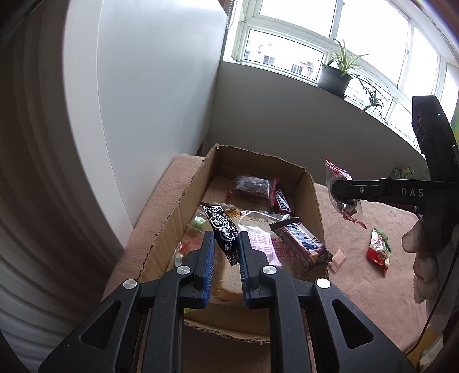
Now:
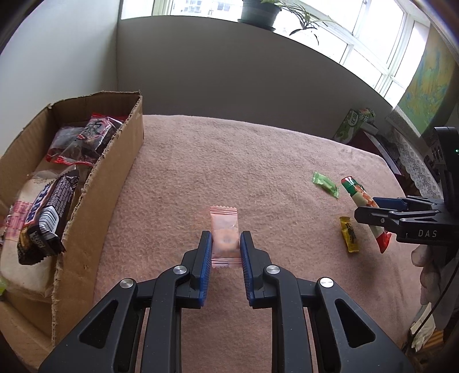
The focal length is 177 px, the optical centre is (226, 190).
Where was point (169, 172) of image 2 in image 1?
hidden
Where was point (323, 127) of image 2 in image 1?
hidden
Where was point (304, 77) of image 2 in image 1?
[363, 140]
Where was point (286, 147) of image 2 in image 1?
[362, 211]
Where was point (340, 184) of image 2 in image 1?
[389, 236]
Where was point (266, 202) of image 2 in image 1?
[358, 244]
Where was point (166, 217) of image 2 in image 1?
hidden
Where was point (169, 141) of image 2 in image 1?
hidden
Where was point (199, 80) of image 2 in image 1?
[284, 135]
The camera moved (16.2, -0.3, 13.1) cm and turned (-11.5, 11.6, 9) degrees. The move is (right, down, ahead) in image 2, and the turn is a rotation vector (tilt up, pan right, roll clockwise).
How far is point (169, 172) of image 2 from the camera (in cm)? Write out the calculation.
Match in image 1: hidden, so can't triangulate
Depth ≈ 17.9 cm
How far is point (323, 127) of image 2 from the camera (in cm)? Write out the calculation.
Match in image 1: hidden, so can't triangulate
Depth ≈ 81.5 cm
